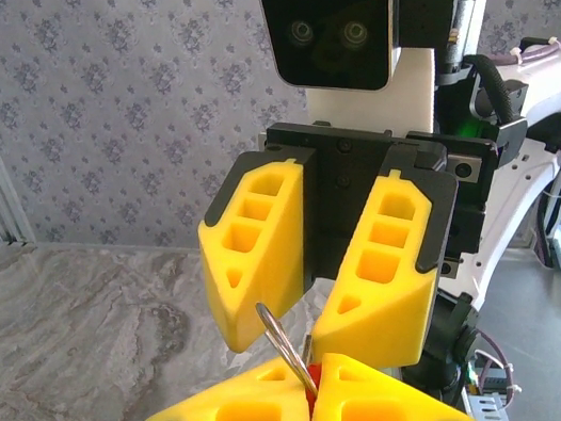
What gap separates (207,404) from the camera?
6.9 centimetres

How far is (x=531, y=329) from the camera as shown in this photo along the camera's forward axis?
580 millimetres

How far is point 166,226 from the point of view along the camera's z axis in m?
0.85

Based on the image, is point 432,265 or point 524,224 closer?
point 432,265

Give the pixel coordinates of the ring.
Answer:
[279, 342]

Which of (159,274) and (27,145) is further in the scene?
(27,145)

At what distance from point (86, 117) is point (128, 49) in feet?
0.49

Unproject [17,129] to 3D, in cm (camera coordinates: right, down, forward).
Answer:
(-46.9, -14.4, 77.3)

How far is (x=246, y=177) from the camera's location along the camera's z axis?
14.6 cm

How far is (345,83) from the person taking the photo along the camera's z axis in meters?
0.15

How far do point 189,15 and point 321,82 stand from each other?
1.868 ft

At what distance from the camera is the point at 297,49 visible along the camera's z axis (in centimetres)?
14.6

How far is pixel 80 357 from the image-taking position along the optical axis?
57.5 centimetres

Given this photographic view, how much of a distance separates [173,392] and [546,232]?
0.67m

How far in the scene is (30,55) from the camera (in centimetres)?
70.2

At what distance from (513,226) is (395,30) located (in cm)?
37.4

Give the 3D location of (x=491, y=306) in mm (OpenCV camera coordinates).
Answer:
(326, 149, 624)

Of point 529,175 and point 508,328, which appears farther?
point 508,328
